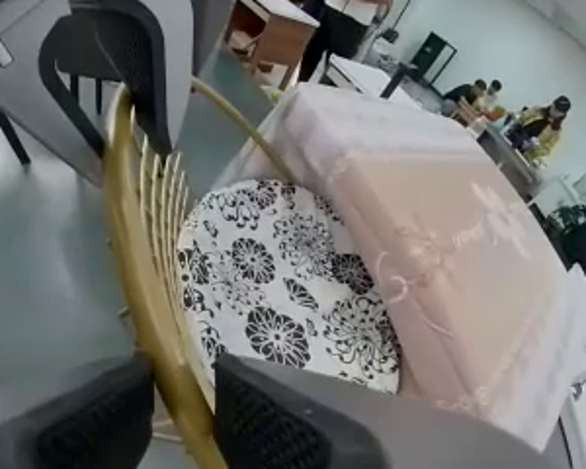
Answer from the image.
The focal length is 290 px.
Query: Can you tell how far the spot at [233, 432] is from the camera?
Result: 9 centimetres.
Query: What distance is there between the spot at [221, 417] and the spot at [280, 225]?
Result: 42 centimetres.
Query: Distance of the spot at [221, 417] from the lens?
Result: 10 centimetres.
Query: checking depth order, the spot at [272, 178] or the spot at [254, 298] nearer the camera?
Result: The spot at [254, 298].
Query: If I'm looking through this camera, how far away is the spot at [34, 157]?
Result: 75 centimetres.
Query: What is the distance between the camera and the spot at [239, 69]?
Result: 188 centimetres.
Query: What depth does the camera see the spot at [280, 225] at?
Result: 51 centimetres.
